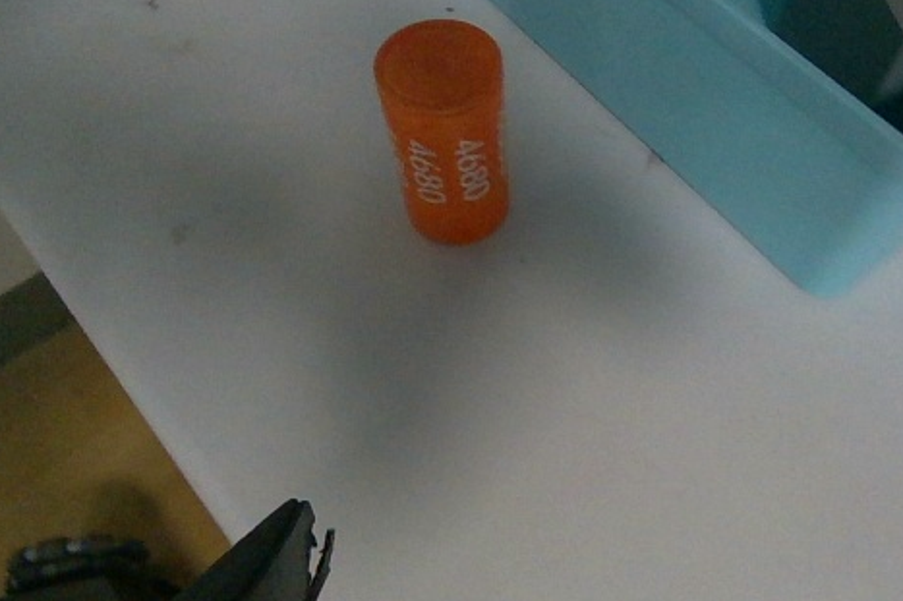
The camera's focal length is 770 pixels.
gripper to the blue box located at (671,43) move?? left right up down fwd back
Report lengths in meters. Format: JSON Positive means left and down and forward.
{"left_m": -0.043, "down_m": -0.020, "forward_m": 0.227}

